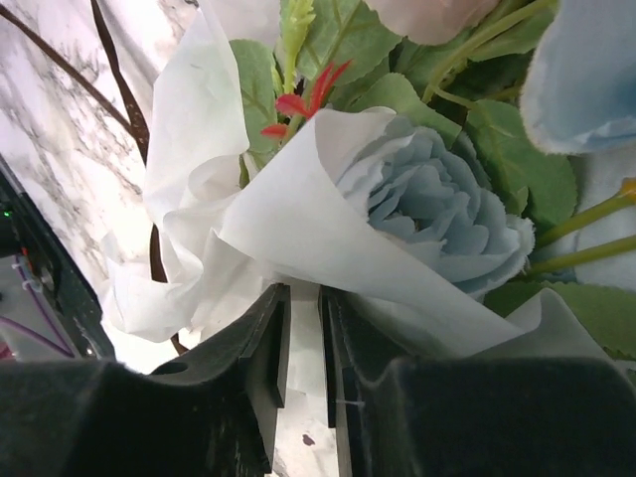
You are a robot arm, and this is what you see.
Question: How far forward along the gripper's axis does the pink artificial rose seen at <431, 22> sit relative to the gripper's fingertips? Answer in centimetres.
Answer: 1.6

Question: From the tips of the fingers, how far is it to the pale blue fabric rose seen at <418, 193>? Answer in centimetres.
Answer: 6.8

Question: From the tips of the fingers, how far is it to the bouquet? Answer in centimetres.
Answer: 7.3

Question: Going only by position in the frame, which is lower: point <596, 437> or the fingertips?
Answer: point <596, 437>

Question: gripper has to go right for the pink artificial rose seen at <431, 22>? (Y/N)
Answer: Y

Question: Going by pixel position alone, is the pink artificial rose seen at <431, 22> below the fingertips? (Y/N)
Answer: N

